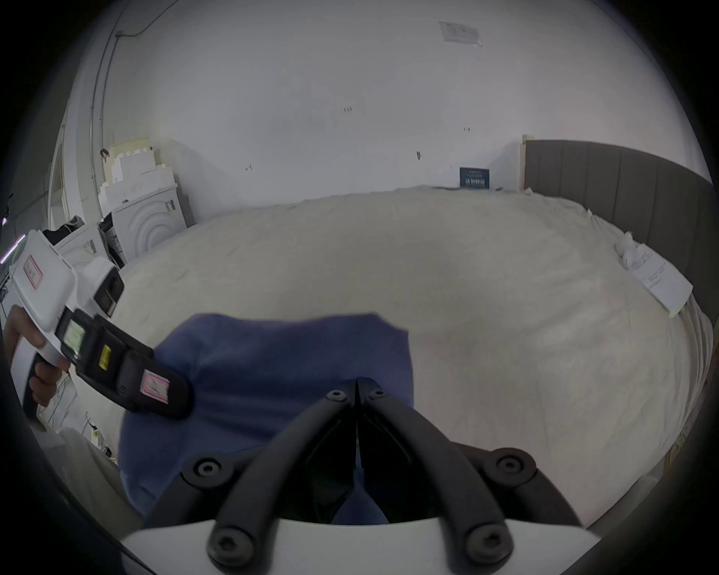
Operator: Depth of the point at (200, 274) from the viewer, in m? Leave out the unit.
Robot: 0.365
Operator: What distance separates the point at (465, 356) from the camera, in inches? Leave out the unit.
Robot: 6.5
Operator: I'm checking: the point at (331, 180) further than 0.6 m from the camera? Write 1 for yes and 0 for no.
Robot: 1
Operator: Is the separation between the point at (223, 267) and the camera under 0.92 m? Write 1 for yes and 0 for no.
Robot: 1
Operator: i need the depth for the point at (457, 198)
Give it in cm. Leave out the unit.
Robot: 64.1
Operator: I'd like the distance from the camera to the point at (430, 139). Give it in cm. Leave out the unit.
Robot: 89.0
